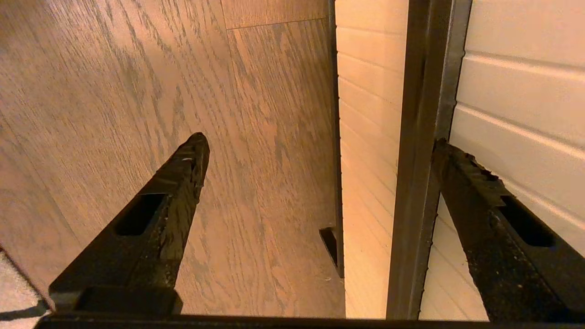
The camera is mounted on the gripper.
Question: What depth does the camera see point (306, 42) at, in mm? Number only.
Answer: 378

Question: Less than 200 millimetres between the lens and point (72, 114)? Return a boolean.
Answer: False

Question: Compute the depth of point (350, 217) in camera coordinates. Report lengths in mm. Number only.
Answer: 340

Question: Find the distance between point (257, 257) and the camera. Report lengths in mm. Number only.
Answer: 510

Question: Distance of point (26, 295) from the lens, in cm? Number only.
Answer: 43

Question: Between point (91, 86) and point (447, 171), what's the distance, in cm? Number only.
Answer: 38

